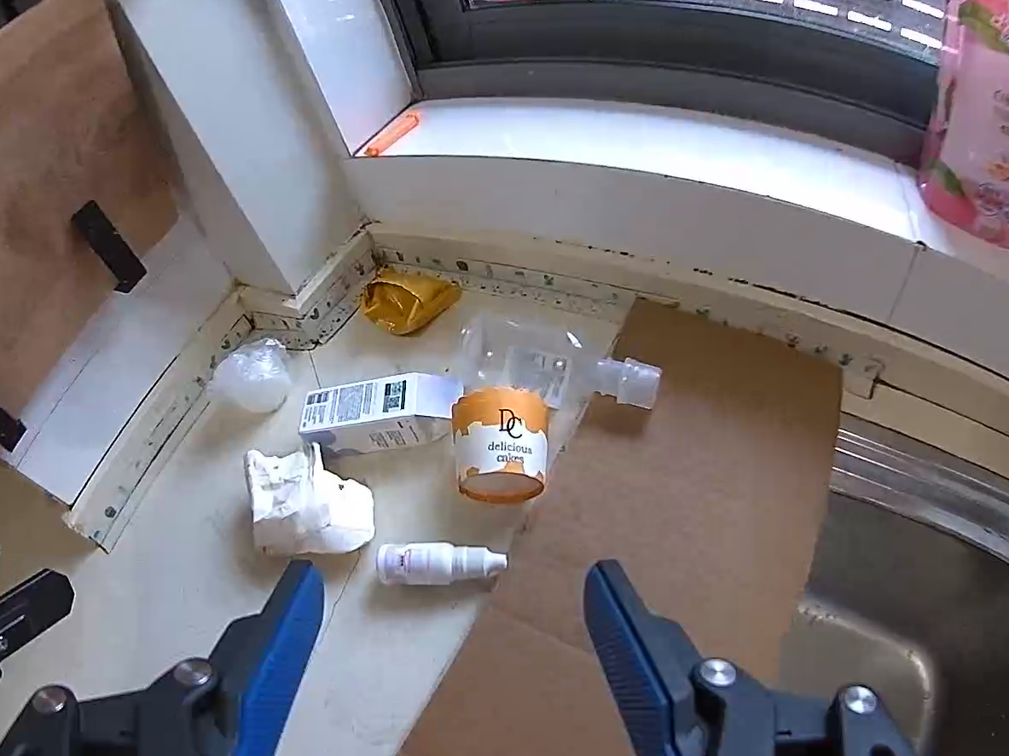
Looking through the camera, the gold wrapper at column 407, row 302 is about 40 cm away.
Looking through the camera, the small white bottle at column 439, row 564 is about 29 cm away.
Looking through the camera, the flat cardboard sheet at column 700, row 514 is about 27 cm away.
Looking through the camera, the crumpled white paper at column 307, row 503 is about 31 cm away.
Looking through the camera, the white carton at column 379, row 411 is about 34 cm away.
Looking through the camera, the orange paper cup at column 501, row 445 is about 28 cm away.
